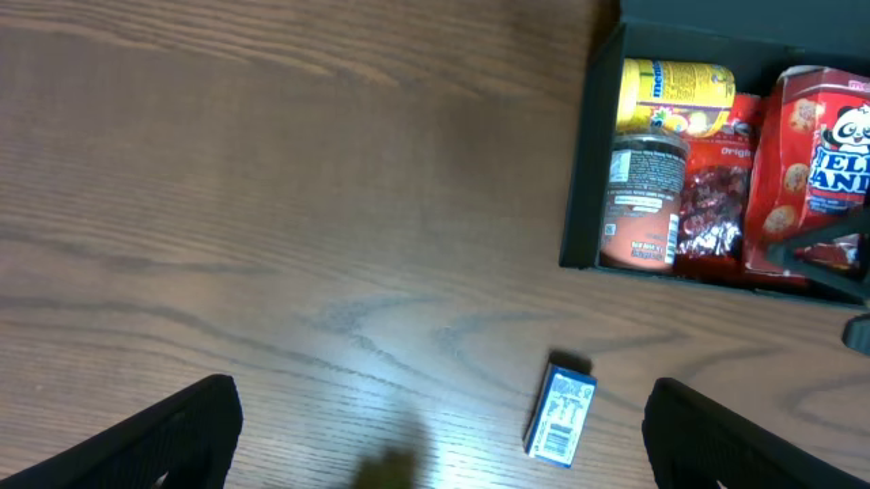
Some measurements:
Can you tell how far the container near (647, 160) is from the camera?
It's roughly 12.6 in from the lens.
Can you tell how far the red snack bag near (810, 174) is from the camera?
It's roughly 11.8 in from the lens.
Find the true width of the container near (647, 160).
It measures about 2.1 in.
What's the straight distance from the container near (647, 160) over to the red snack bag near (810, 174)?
Around 4.2 in, point to point.
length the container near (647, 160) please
I make the container near (647, 160) about 4.0 in.
